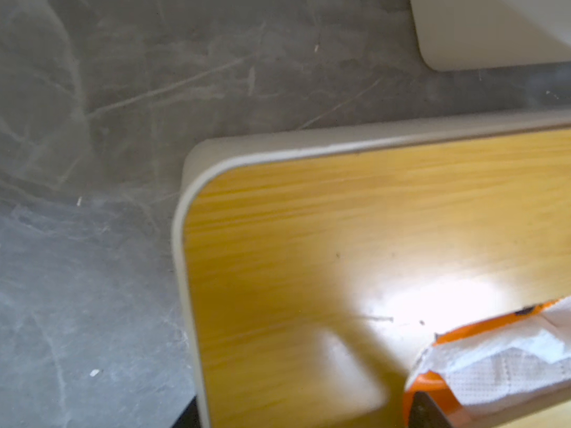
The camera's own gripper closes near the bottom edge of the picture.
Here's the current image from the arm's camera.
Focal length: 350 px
Input: I need to line up with the white tissue paper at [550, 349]. How far sideways? (Unit: inches)
Output: right: 3.2
Input: How far should I advance the hand so its fingertips are level with the white tissue paper? (Unit: inches) Digits only.
Output: 0.9
